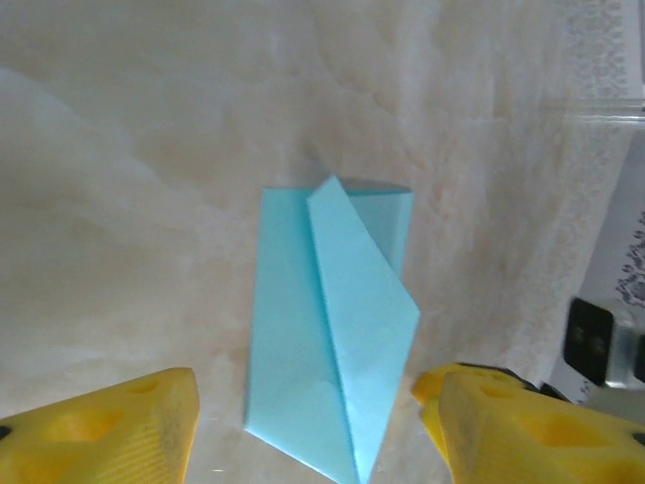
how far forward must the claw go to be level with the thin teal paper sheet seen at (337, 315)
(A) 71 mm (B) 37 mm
A
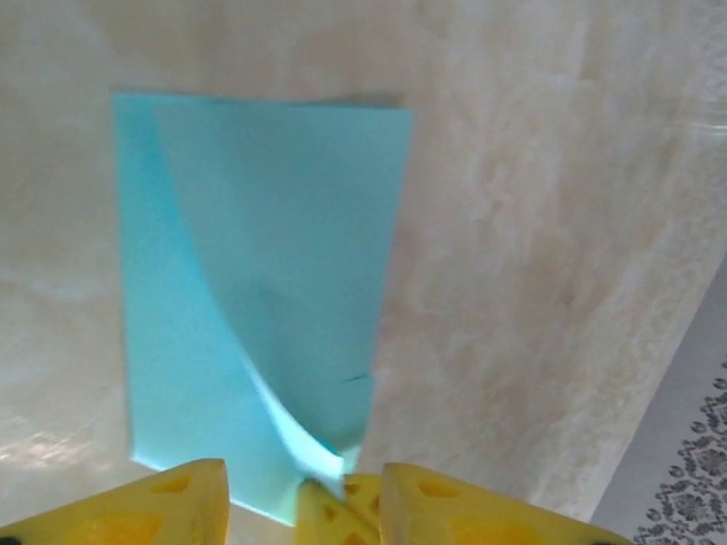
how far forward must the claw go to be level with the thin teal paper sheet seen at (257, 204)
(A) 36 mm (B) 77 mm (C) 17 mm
B
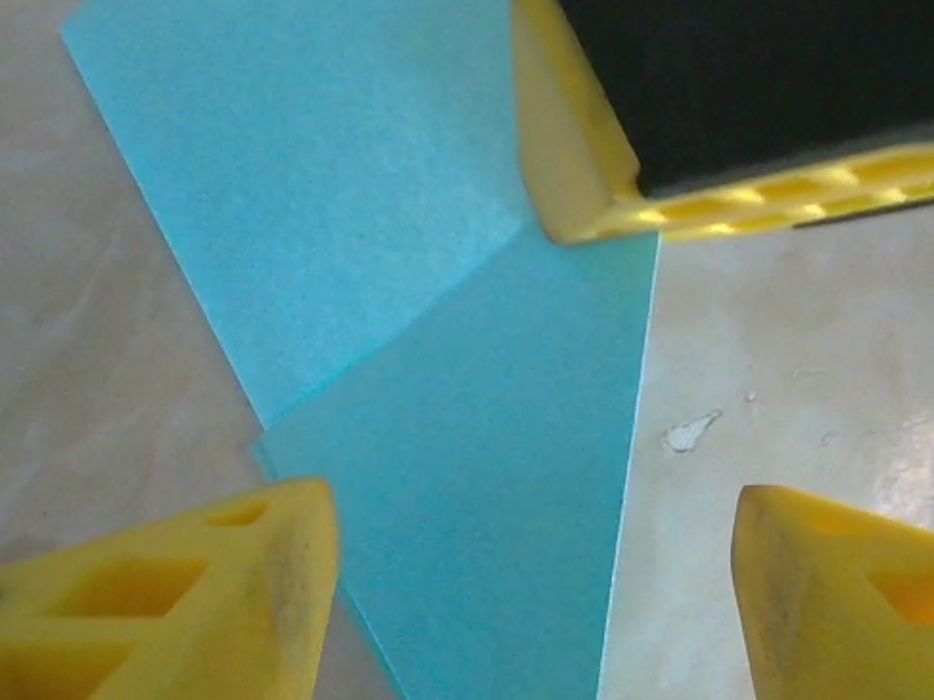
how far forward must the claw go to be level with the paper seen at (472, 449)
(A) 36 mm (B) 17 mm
A
